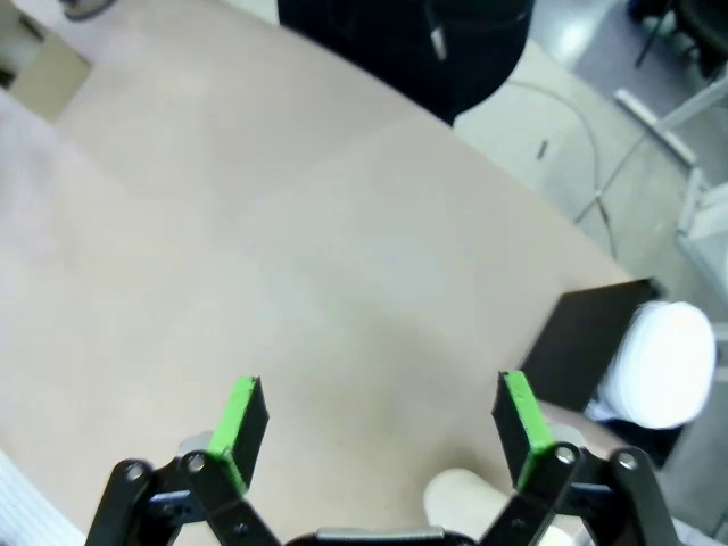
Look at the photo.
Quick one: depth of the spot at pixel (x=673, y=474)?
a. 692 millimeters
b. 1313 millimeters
b. 1313 millimeters
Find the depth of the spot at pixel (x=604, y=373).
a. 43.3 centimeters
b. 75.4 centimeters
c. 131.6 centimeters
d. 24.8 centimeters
d. 24.8 centimeters
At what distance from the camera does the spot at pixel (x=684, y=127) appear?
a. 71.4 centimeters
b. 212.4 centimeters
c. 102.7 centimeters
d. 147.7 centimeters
d. 147.7 centimeters
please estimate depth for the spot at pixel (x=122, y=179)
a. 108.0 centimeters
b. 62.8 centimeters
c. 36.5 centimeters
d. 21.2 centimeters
c. 36.5 centimeters
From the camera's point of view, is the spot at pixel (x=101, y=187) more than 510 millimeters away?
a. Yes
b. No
b. No
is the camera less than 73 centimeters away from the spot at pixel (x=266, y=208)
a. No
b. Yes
b. Yes
